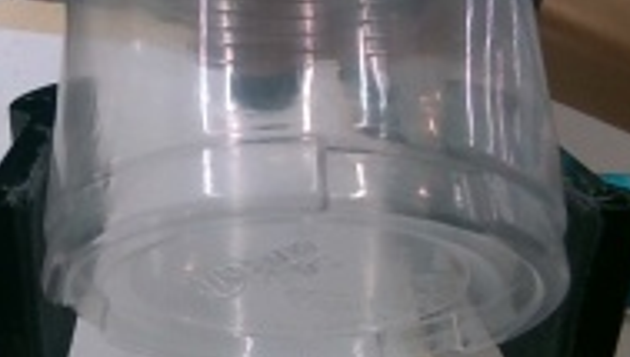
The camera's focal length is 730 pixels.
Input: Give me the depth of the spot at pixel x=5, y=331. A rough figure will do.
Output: About 8 centimetres.
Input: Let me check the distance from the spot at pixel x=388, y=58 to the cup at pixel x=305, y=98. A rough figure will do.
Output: My estimate is 1 centimetre.
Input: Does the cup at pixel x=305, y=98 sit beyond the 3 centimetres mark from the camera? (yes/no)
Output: yes
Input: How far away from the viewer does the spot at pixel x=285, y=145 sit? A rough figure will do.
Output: 7 centimetres from the camera.
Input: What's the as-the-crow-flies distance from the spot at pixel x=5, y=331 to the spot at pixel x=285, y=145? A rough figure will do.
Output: Roughly 4 centimetres in a straight line.
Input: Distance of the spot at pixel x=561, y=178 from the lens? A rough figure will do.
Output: 9 centimetres.
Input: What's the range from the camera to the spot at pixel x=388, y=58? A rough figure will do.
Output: Roughly 8 centimetres.
